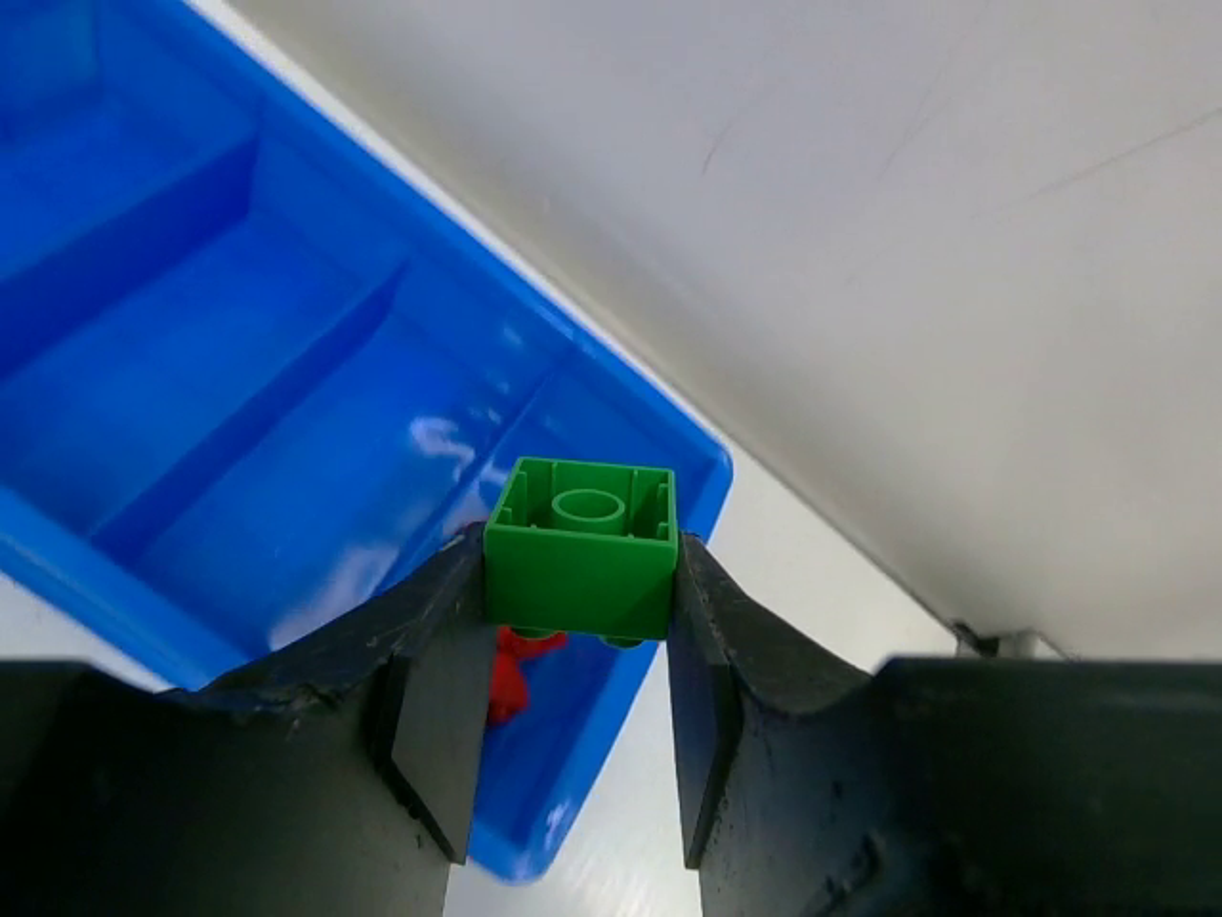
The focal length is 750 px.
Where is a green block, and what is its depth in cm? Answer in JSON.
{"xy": [541, 535], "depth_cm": 12.7}
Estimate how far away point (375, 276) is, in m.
0.351
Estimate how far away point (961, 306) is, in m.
0.390
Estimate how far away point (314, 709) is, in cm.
5.9
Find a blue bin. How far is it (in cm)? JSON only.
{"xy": [273, 377], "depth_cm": 27.6}
